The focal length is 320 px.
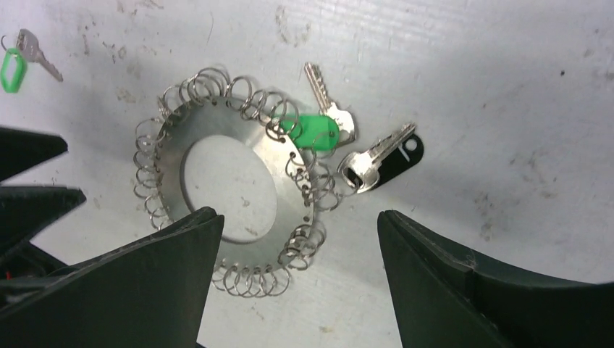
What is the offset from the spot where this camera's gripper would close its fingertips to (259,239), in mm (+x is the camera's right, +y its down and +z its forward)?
(-32, 32, 92)

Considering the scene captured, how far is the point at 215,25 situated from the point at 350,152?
11.8 centimetres

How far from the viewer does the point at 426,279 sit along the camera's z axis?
0.304ft

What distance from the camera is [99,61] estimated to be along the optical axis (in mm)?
246

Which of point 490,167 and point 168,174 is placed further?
point 168,174

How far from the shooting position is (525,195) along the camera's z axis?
0.540 feet

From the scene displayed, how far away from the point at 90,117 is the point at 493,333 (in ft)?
1.04

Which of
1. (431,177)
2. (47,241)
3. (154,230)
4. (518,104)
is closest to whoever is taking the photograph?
(518,104)

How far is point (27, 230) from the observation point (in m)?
0.18

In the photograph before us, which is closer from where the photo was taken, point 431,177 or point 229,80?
point 431,177

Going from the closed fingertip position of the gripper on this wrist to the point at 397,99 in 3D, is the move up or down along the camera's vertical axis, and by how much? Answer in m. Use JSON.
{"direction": "up", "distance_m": 0.059}

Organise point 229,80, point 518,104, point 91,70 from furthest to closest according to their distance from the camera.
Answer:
point 91,70
point 229,80
point 518,104

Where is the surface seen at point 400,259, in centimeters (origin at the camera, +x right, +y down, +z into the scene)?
(3.6, 3.2, 11.7)

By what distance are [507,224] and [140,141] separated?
26.7cm

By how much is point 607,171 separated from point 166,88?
0.27 m

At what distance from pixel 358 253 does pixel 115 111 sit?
0.22 m

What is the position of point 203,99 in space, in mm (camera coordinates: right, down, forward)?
(-71, -52, 220)

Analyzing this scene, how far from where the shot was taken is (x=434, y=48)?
0.524 ft

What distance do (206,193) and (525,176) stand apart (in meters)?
0.21

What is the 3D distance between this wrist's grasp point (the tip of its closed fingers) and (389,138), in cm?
7.1

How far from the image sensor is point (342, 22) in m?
0.17

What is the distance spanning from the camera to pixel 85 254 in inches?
13.42

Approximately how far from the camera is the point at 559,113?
14.8cm

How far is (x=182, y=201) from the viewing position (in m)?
0.26

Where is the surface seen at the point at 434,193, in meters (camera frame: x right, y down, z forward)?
(0.075, 0.011, 0.182)

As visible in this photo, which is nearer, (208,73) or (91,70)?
(208,73)

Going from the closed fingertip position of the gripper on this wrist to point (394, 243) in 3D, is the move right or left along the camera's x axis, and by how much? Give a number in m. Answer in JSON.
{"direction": "right", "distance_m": 0.039}
